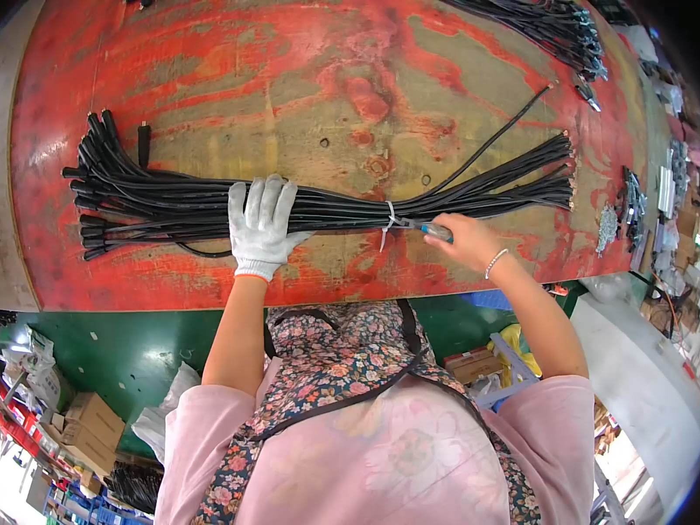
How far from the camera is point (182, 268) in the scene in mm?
431

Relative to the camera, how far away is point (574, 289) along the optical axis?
1783mm

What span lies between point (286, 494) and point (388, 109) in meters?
0.511

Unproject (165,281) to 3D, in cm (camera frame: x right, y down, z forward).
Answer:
(-35.4, 3.3, 43.0)

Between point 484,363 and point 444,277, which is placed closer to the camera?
point 444,277

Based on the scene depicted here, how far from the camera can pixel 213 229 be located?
41.0cm

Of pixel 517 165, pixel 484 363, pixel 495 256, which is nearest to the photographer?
pixel 495 256

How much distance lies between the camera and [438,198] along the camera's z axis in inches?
17.94

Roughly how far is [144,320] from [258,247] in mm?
1315

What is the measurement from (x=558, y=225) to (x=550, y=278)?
0.567 ft

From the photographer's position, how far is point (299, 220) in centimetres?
41.5

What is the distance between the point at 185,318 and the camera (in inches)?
51.15

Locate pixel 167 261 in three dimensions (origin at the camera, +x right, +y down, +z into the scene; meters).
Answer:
(-0.338, -0.006, 0.418)

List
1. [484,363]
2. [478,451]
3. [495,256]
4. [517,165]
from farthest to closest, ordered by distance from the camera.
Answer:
[484,363] → [517,165] → [495,256] → [478,451]

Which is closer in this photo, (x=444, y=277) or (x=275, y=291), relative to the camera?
(x=275, y=291)

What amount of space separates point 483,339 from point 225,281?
1.822 m

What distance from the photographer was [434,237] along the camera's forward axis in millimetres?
409

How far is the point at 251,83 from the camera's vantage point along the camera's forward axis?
1.119 feet

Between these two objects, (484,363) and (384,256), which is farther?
(484,363)

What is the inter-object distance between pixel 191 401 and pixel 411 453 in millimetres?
228

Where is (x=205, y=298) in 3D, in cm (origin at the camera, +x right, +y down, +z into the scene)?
(-27.8, 6.8, 46.3)

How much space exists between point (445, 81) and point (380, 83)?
0.445 feet

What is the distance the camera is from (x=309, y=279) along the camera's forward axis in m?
0.492
